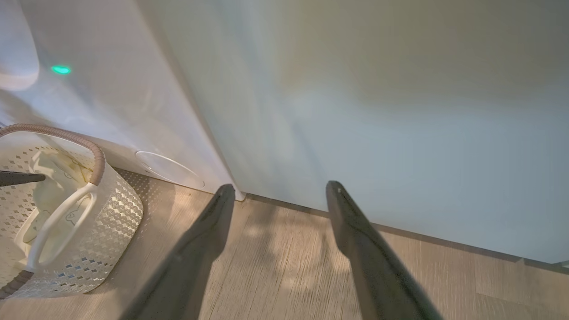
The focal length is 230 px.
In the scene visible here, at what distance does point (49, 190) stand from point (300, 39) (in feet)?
1.960

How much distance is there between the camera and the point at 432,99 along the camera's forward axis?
12.3 centimetres

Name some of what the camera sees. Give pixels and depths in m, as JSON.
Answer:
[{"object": "white washing machine", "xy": [104, 88], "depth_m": 0.196}, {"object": "pale cabinet", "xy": [400, 111], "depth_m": 0.136}, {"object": "basket", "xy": [113, 211], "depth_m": 0.316}]

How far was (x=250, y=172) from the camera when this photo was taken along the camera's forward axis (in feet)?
0.869

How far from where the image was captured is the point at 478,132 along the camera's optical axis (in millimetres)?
133

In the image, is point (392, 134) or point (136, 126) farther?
point (136, 126)

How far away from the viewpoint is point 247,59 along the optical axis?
0.132 meters

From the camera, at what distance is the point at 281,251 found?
0.359 meters

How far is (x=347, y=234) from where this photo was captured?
0.259 ft

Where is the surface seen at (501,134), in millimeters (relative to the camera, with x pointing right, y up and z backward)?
(130, 15, -130)

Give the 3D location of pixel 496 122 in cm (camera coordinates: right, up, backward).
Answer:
(12.1, 2.2, -12.4)

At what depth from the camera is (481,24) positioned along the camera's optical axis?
3.47 inches

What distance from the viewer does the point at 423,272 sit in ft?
1.107

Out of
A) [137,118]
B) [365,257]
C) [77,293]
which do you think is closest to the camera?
[365,257]

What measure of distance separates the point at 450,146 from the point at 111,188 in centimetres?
39.8

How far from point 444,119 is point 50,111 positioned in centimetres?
43.2

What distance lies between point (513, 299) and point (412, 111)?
1.288ft

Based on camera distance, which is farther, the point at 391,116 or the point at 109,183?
the point at 109,183
